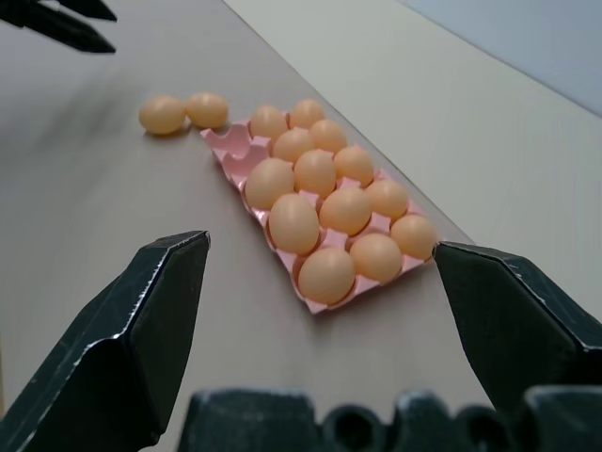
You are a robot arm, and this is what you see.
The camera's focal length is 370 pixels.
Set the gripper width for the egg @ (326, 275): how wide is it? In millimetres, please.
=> 40 mm
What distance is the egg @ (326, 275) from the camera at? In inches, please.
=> 10.4 in
